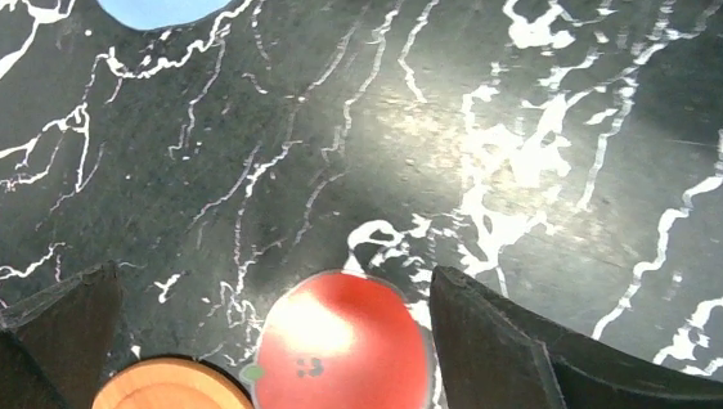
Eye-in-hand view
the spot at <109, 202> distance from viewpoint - 9.9in.
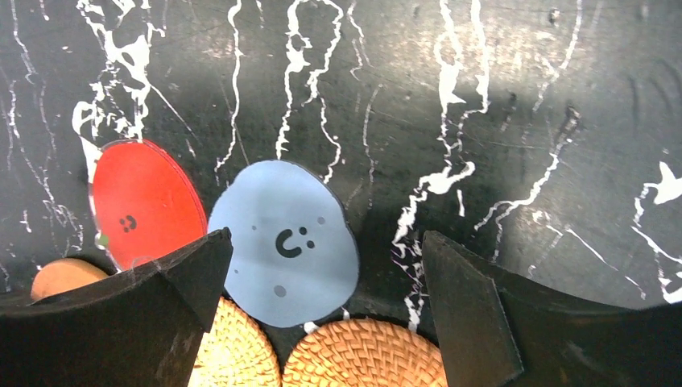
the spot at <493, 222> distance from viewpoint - 5.7in.
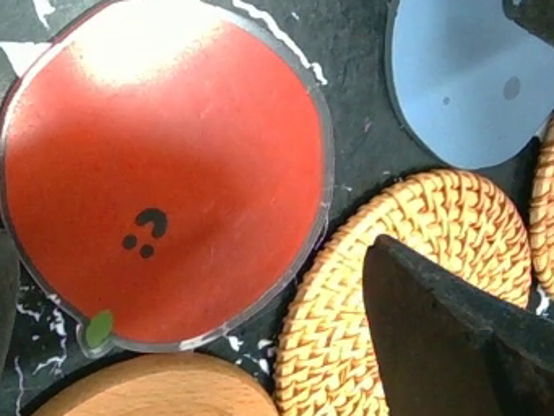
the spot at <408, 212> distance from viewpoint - 7.9in.
